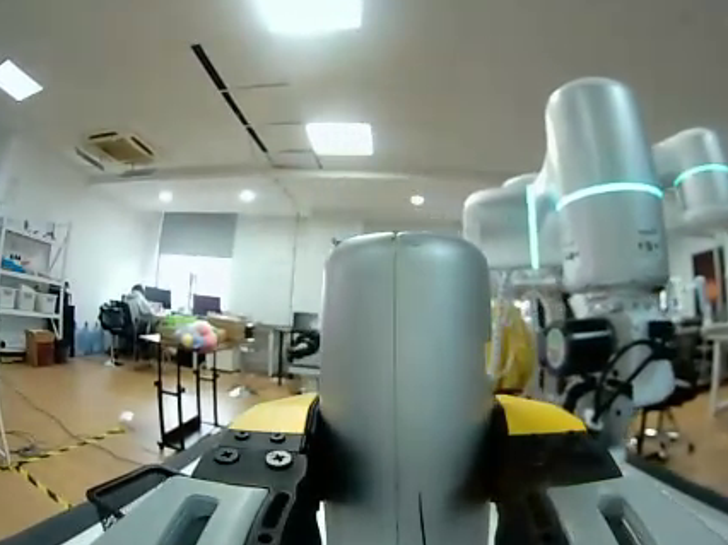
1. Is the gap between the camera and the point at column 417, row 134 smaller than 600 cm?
Yes
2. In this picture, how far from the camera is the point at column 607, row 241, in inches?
Approximately 9 in
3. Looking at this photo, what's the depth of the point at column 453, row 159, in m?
Approximately 3.64 m
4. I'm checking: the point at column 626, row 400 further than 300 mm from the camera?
No
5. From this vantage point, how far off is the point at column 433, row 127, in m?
Approximately 3.02 m
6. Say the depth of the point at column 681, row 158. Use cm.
Approximately 43 cm
